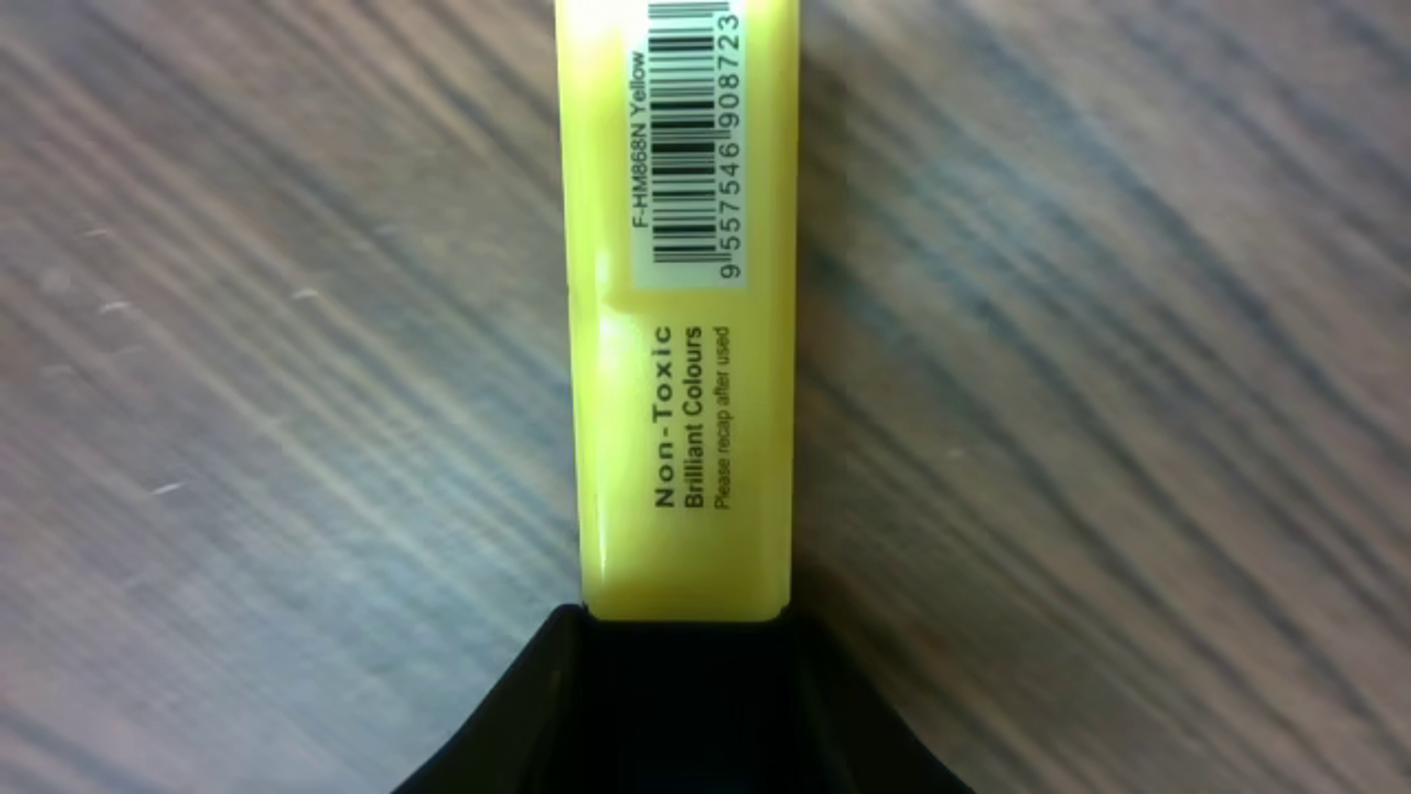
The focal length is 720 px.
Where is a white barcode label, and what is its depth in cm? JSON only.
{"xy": [688, 184], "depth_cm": 7.4}
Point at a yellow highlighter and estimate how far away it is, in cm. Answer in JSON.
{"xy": [677, 691], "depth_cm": 8.3}
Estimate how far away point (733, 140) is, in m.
0.07
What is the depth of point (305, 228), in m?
0.10
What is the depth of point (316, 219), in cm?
9.4
